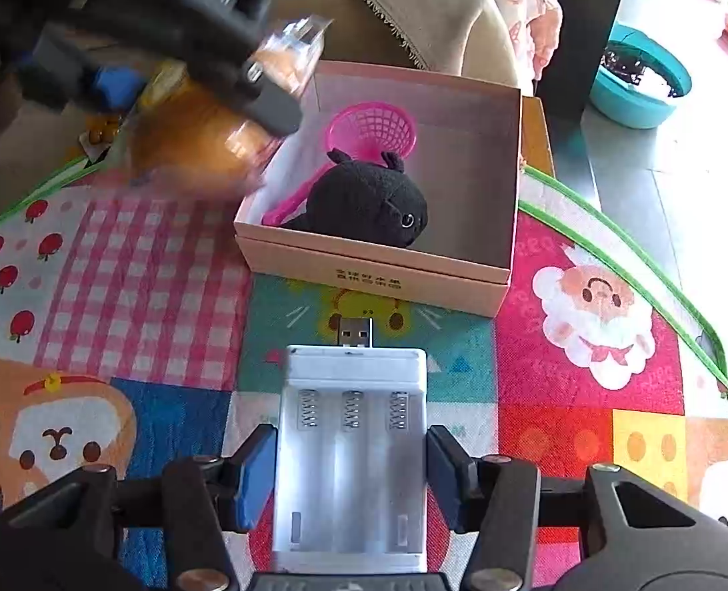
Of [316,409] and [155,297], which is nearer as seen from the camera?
[316,409]

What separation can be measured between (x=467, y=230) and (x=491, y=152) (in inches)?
3.58

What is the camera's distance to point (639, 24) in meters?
1.52

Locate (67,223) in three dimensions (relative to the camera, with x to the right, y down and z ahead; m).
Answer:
(-0.301, -0.077, 0.439)

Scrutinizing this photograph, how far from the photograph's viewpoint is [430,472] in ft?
0.38

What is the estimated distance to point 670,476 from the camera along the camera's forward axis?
338mm

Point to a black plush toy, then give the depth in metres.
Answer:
(369, 203), 0.352 metres

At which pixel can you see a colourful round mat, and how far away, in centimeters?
[76, 296], 40.0 centimeters

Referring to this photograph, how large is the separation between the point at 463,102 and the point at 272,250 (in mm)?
228

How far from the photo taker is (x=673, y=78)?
1198 mm

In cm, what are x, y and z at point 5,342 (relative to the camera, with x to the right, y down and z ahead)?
(-33.5, 4.1, 37.8)

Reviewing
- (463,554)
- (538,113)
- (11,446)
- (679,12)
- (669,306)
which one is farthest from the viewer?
(679,12)

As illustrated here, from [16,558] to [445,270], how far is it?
12.30 inches

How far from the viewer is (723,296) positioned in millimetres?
994

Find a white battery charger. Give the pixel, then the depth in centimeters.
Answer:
[353,456], 12.0 centimeters

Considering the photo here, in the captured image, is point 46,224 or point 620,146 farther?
point 620,146

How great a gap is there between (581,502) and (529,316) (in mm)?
311

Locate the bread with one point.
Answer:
[196, 136]

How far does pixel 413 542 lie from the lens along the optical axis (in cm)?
11.2

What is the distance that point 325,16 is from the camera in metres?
0.46

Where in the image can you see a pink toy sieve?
(376,130)

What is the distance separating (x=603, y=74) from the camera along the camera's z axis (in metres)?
1.11
